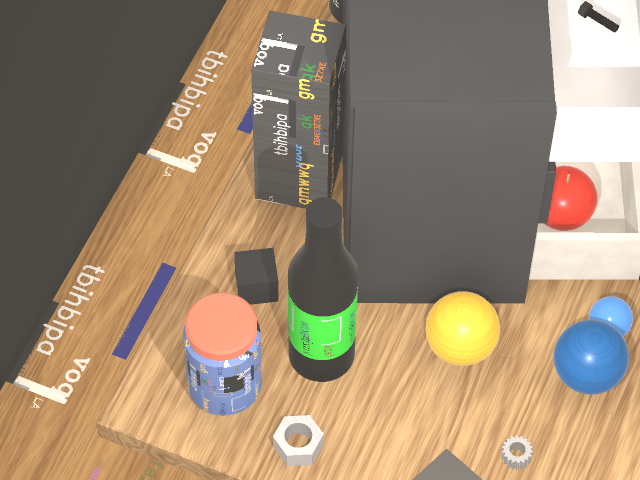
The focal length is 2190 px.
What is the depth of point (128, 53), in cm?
278.1
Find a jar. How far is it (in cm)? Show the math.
Pixel: (222, 354)
Edges: (185, 355), (260, 352)
Span in pixels = √((260 - 185)² + (355 - 352)²) = 75 px
Real span ≈ 6.5 cm
Depth = focal length × real span / span in pixels = 2190 × 6.5 / 75 = 189.8 cm
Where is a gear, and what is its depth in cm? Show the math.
Pixel: (520, 446)
Edges: (517, 435), (517, 469)
Span in pixels = 469 - 435 = 34 px
Real span ≈ 3.0 cm
Depth = focal length × real span / span in pixels = 2190 × 3.0 / 34 = 193.2 cm
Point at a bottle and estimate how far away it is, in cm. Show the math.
Pixel: (322, 297)
Edges: (288, 289), (357, 289)
Span in pixels = 357 - 288 = 69 px
Real span ≈ 5.9 cm
Depth = focal length × real span / span in pixels = 2190 × 5.9 / 69 = 187.3 cm
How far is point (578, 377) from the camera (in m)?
1.919
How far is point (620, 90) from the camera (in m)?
1.891
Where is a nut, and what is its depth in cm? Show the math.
Pixel: (298, 427)
Edges: (273, 440), (322, 440)
Span in pixels = 322 - 273 = 49 px
Real span ≈ 4.3 cm
Depth = focal length × real span / span in pixels = 2190 × 4.3 / 49 = 192.2 cm
